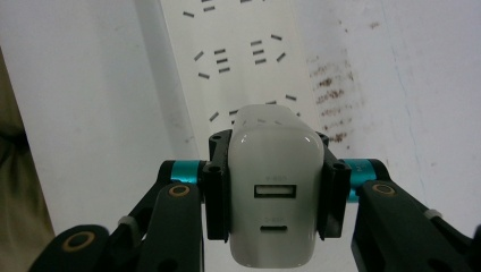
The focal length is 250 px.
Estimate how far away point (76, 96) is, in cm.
19.1
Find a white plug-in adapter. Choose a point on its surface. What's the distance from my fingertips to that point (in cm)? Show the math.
Where the fingertips would meet: at (259, 150), depth: about 11.2 cm
White plug-in adapter: at (276, 146), depth: about 7.7 cm
Forward = object depth - fingertip depth = 7.7 - 11.2 = -3.5 cm
Right of the fingertips: about 0.2 cm
Down from the fingertips: about -0.3 cm
Total distance = sqrt(forward^2 + right^2 + down^2) = sqrt((-3.5)^2 + 0.2^2 + (-0.3)^2) = 3.5 cm
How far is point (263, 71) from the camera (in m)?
0.17
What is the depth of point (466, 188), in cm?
20.4
